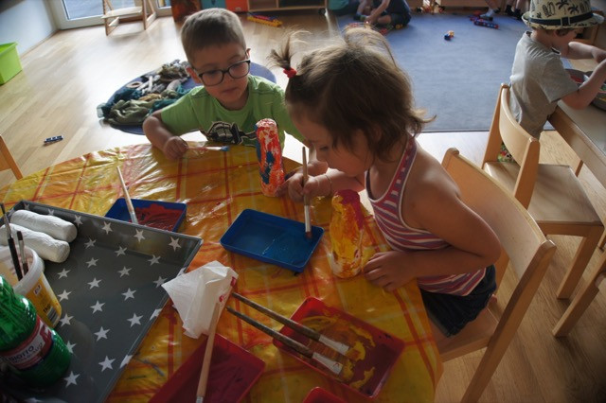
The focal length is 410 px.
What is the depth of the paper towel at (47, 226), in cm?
82.8
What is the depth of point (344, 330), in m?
0.625
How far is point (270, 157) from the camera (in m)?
0.917
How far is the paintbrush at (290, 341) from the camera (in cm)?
59.6
